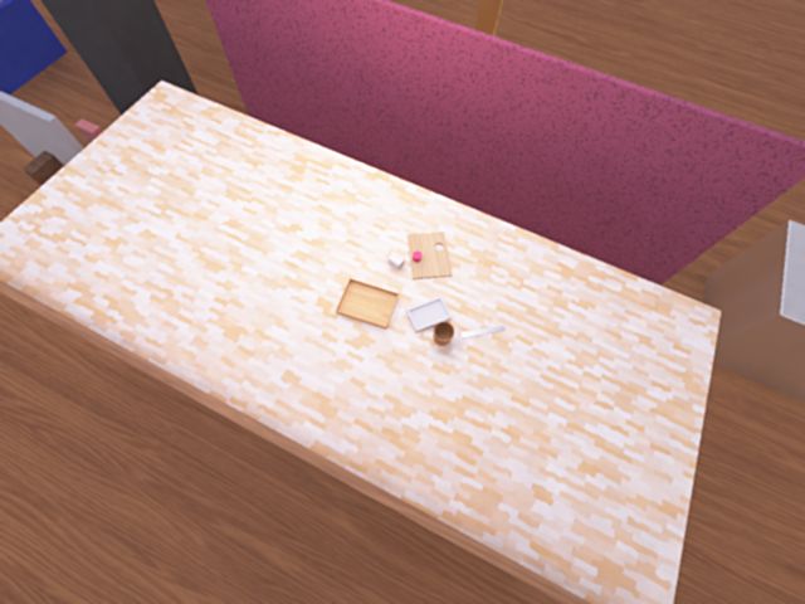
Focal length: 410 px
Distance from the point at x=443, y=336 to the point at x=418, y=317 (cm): 8 cm
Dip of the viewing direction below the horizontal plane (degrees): 65°
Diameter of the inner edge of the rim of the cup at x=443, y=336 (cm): 5 cm
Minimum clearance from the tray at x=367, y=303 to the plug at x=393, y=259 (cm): 7 cm
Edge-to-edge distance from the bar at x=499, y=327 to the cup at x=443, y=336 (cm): 3 cm
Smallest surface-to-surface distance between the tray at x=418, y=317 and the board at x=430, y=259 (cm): 6 cm
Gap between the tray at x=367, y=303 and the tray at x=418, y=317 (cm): 3 cm
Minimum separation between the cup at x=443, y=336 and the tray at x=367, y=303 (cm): 11 cm
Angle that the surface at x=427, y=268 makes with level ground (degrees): 0°
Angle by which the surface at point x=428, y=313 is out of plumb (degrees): 90°
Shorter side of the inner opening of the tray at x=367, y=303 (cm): 9 cm
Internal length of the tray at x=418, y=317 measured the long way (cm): 9 cm
